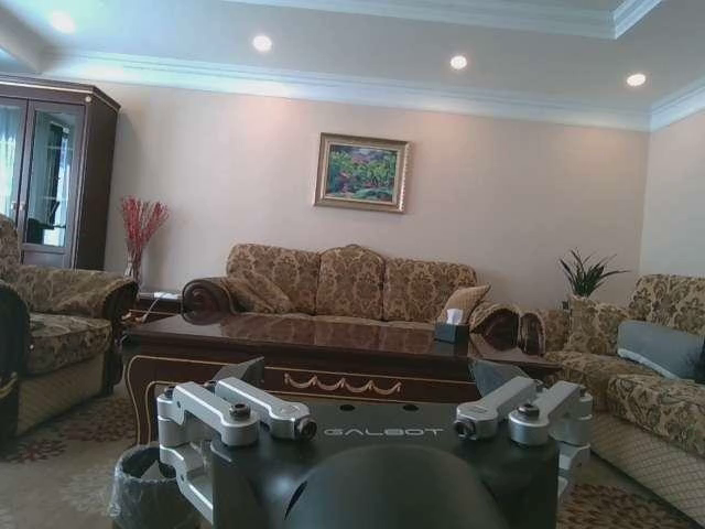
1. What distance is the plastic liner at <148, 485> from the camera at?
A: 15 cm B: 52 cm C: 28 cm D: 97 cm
D
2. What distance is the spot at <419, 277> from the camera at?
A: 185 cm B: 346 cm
B
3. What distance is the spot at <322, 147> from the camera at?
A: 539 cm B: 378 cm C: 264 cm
B
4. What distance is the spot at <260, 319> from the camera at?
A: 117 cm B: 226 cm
B
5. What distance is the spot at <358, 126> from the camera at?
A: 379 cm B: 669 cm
A
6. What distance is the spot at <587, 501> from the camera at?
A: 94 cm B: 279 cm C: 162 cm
C
